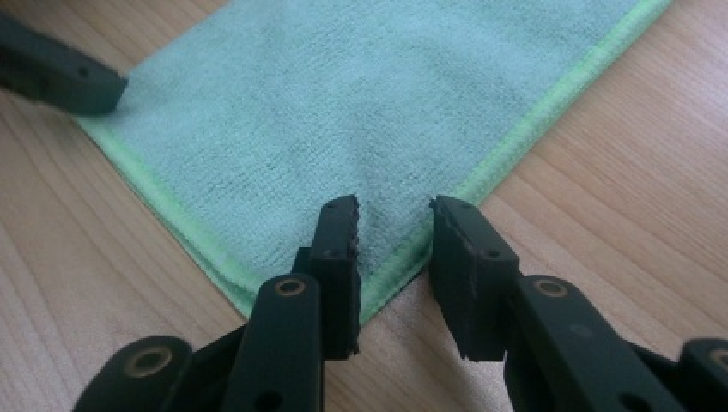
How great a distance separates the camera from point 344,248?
73mm

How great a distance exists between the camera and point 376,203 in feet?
0.331

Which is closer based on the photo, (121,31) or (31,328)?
(31,328)

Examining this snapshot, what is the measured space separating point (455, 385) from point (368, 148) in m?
0.070

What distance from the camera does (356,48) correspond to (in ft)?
0.435

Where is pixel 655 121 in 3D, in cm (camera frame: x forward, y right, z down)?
(13.1, 10.3, -3.0)

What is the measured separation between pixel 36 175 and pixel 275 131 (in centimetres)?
8.6

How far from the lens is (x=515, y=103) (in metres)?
0.118

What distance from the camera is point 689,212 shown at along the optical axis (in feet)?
0.385

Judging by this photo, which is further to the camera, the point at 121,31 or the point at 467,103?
the point at 121,31

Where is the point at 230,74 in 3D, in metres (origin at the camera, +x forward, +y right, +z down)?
(0.130, -0.046, -0.046)

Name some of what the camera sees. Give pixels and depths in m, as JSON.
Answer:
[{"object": "green towel", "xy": [361, 103], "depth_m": 0.119}]

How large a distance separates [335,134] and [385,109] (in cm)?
1.8

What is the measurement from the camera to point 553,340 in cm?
5.4

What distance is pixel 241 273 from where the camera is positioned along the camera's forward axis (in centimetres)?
9.5

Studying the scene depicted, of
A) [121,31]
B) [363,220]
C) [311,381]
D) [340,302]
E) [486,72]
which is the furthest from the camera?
[121,31]

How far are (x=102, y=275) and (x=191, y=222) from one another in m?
0.039

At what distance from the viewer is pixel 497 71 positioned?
126 millimetres
